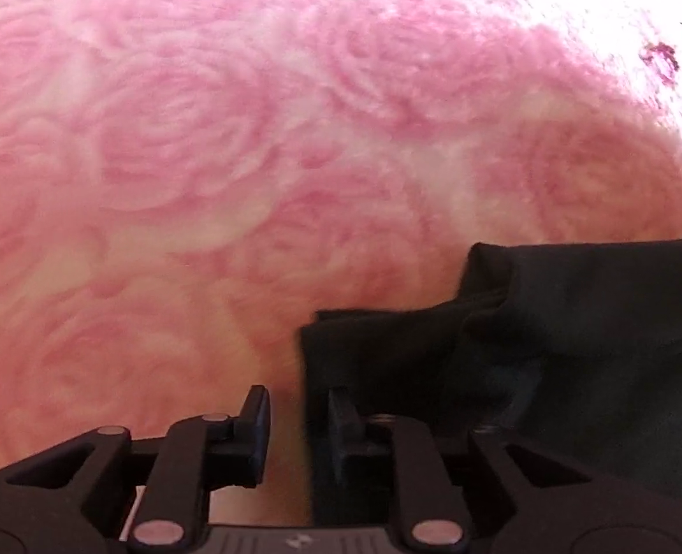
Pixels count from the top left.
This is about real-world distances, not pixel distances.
the spot at pixel [243, 473] ↔ the spot at pixel [324, 86] distance - 207 mm.
the spot at pixel [206, 261] camera range - 212 mm.
measured depth of the spot at pixel [557, 61] - 256 mm.
far object the spot at pixel [324, 86] vs the spot at pixel [243, 473] - The spot at pixel [324, 86].
the spot at pixel [459, 53] distance from lens - 253 mm.
camera range to the spot at pixel [60, 129] - 231 mm.
